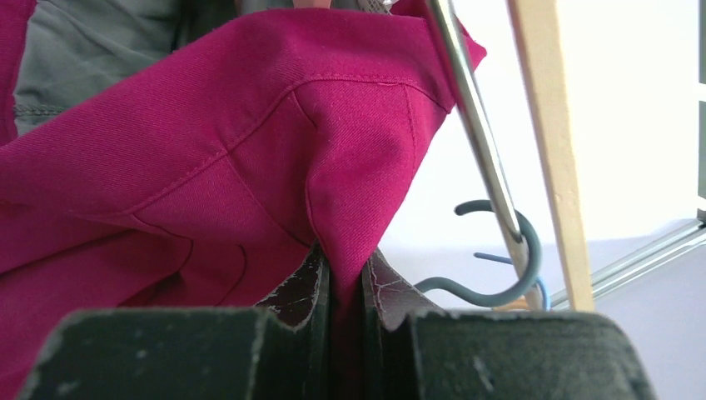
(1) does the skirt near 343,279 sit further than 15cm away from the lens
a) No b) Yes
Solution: a
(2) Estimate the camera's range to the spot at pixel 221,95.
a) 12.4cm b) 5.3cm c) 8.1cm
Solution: a
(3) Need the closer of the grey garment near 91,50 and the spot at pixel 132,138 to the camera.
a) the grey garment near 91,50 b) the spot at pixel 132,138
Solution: b
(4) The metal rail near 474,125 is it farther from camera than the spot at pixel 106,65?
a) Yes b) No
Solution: b
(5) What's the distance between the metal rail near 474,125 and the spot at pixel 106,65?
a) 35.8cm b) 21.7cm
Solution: b
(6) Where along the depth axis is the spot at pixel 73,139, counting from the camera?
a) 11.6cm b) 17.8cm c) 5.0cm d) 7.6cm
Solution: a
